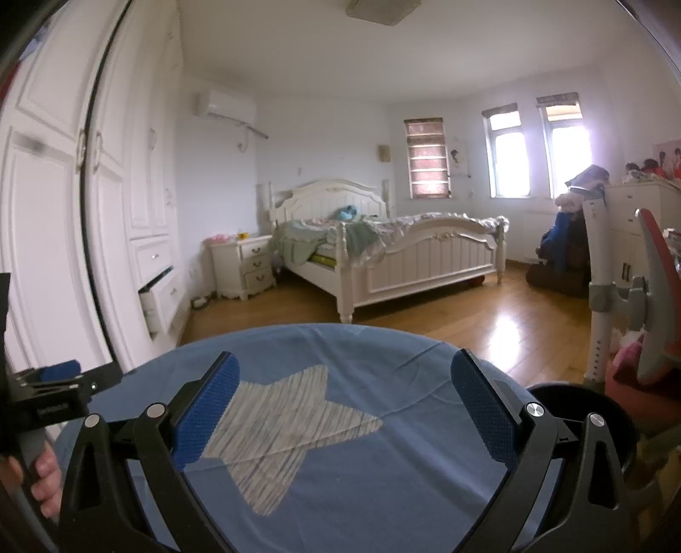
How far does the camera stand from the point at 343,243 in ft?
5.186

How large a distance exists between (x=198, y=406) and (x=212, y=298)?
2899mm

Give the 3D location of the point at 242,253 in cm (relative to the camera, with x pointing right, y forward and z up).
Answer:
(-97.8, 250.6, 31.2)

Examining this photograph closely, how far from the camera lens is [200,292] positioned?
2.516 meters

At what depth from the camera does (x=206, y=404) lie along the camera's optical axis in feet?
0.258

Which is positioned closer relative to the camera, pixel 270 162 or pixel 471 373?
pixel 471 373

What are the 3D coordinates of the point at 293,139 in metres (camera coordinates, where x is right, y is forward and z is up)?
(-0.659, 3.284, 2.047)

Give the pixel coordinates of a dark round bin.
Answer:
(575, 400)

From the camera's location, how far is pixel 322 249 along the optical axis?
2.005 metres

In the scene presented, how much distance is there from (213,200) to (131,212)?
189.9cm

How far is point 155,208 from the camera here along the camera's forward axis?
1.302 metres

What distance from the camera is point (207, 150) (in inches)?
95.43

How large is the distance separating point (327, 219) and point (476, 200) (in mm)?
2286

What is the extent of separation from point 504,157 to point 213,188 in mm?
3907

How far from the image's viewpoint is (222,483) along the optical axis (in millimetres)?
159

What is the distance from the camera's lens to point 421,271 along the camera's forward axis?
1.940 m

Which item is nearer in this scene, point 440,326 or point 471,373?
point 471,373

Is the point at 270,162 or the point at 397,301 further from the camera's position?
the point at 270,162
